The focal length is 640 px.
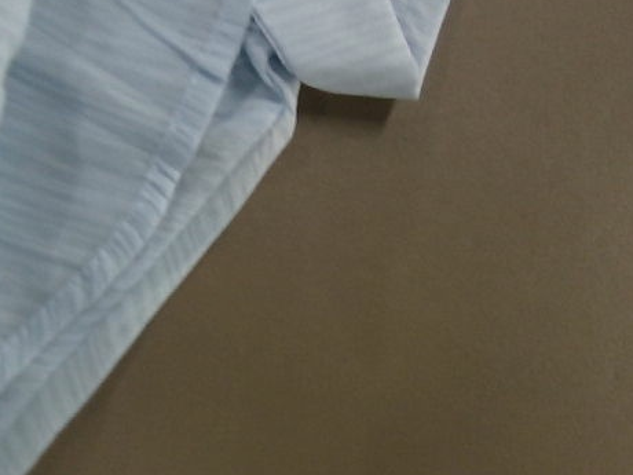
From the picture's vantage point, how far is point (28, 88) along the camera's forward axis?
180 millimetres

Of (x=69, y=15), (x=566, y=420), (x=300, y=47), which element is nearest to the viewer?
(x=69, y=15)

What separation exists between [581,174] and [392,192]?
0.261ft

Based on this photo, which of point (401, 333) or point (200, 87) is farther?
point (401, 333)

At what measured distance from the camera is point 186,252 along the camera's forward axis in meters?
0.20

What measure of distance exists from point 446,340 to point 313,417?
5.5 cm

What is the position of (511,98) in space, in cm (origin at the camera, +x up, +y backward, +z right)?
(5.0, -23.6, 7.1)

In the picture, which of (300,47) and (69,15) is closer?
(69,15)

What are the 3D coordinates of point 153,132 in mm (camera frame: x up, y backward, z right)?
(31, -190, -49)

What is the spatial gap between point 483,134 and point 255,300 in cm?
10.2

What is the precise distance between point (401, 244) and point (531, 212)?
5.5 centimetres

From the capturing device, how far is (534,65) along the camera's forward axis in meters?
0.24

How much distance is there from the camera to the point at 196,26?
0.645 ft

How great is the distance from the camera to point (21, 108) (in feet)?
0.59

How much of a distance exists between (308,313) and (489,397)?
0.250ft

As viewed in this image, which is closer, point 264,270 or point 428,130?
point 264,270

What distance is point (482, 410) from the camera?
22.9 cm

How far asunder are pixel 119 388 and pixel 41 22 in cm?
10.9

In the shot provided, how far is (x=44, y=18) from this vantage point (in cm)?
18.3

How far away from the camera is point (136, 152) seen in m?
0.19

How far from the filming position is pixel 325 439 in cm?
20.9

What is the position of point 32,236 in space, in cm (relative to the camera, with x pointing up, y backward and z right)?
(0.0, -17.9, -8.1)

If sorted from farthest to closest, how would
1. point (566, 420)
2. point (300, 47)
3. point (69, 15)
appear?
point (566, 420) > point (300, 47) > point (69, 15)
